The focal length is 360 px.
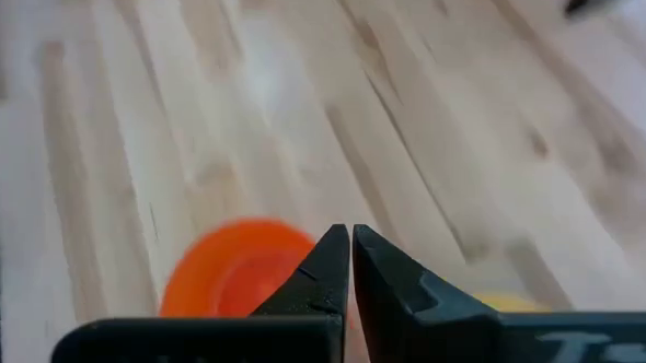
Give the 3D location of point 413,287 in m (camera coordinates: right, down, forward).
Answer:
(0.017, 0.020, 0.068)

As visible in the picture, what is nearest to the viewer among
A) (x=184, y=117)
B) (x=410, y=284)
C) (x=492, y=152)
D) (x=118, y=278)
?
(x=410, y=284)

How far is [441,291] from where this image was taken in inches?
2.63

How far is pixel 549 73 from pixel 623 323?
0.935ft

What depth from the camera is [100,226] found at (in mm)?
304

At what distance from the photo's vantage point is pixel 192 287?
24.3 cm

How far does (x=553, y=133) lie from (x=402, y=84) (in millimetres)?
114

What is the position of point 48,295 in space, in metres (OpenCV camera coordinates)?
(-0.231, 0.096, 0.293)

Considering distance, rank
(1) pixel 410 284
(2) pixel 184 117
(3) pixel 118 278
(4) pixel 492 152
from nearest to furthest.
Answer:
1. (1) pixel 410 284
2. (4) pixel 492 152
3. (3) pixel 118 278
4. (2) pixel 184 117

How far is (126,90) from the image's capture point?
0.345 meters

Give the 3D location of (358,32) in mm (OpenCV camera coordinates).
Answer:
(31, -130, 311)

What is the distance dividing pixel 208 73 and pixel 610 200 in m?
0.331

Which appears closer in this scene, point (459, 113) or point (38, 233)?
point (459, 113)

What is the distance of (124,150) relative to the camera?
323 millimetres

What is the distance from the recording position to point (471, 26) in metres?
0.291

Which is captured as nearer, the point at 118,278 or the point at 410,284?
the point at 410,284

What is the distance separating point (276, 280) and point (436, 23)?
0.244 m

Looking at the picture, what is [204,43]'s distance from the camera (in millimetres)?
344

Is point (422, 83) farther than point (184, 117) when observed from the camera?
No

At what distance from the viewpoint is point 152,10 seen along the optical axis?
37.3 cm

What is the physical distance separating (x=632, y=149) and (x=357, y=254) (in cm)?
25.2

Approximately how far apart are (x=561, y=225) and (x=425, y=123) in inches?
4.53

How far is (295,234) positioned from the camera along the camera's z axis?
23.7 centimetres
